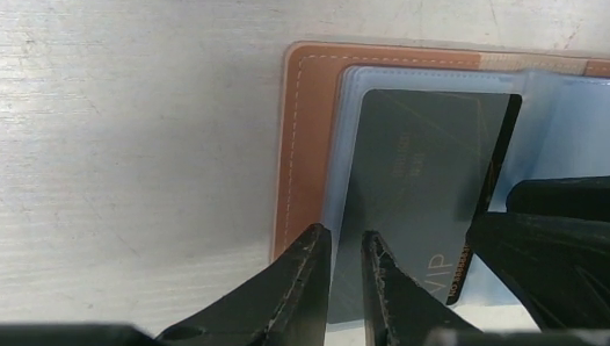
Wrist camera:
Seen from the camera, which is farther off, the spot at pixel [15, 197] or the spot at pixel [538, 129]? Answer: The spot at pixel [538, 129]
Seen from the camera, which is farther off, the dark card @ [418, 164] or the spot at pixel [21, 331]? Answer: The dark card @ [418, 164]
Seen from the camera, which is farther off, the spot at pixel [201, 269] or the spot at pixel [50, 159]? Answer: The spot at pixel [201, 269]
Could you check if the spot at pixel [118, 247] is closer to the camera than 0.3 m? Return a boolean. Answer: True
